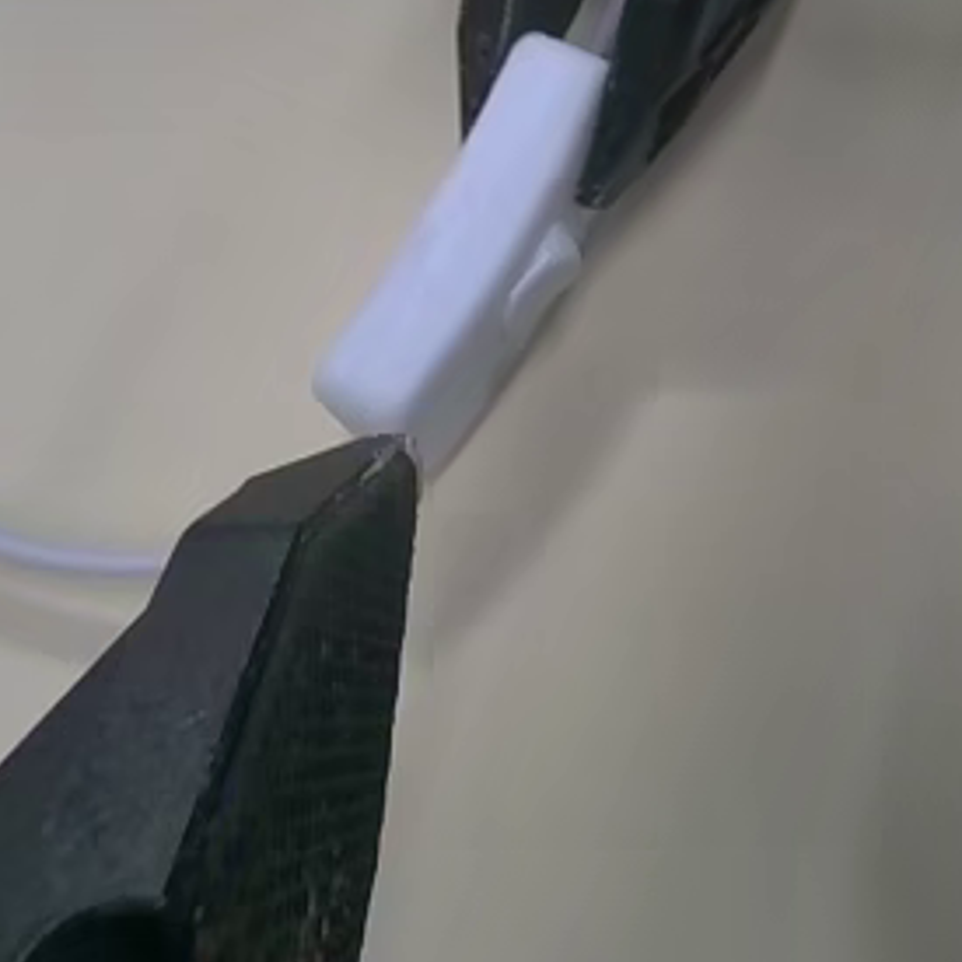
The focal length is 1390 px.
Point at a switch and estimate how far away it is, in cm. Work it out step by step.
Position in the image: (467, 250)
Opposite edges: (425, 213), (553, 292)
Apparent span = sqrt((553 - 425)^2 + (292 - 213)^2) = 150 px
Physical span ≈ 2.0 cm
Distance = focal length * physical span / apparent span = 1390 * 2.0 / 150 = 18.5 cm
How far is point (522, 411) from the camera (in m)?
0.19
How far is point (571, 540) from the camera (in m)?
0.18
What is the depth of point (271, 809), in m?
0.07
